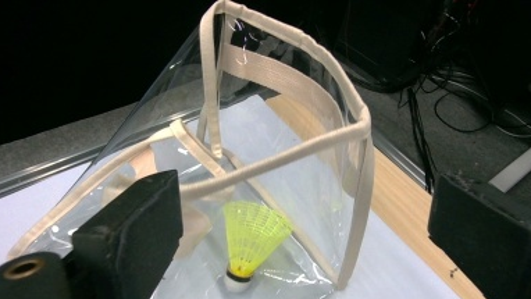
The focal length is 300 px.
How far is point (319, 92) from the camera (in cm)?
25.0
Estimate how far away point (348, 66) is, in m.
1.65
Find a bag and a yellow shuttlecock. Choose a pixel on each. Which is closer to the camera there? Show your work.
Bag: pixel (249, 118), depth: about 43.9 cm
Yellow shuttlecock: pixel (259, 228), depth: about 26.3 cm
Compare the depths: 26.3 < 43.9
Answer: yellow shuttlecock
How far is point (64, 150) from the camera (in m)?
1.15
